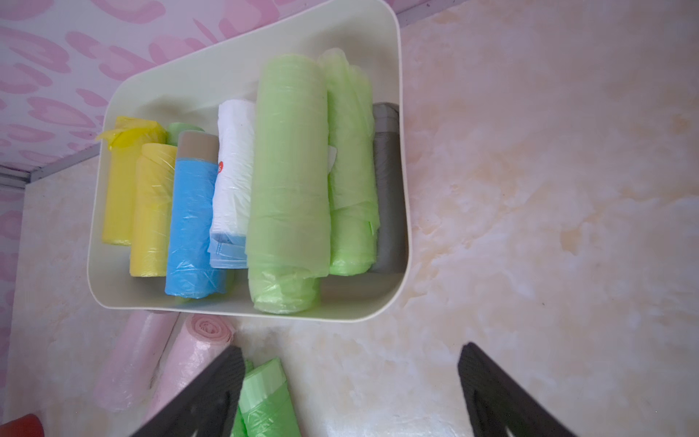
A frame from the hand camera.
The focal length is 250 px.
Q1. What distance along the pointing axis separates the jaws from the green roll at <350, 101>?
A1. 0.14 m

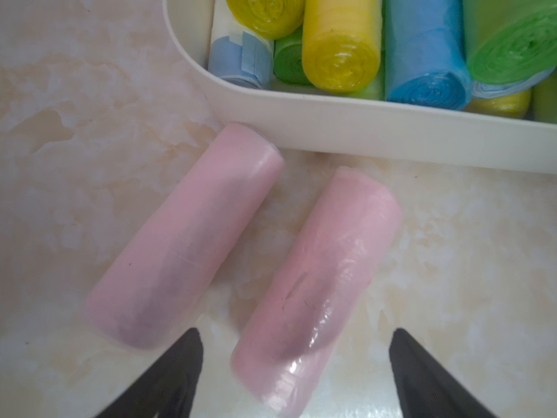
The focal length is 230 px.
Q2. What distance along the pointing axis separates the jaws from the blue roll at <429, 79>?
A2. 0.07 m

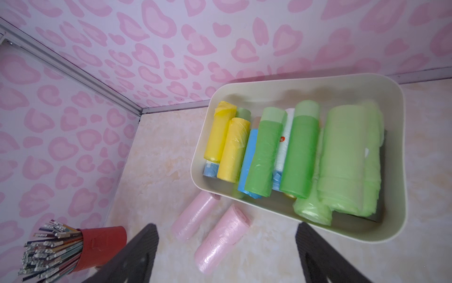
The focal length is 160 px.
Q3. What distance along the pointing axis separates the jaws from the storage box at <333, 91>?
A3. 0.27 m

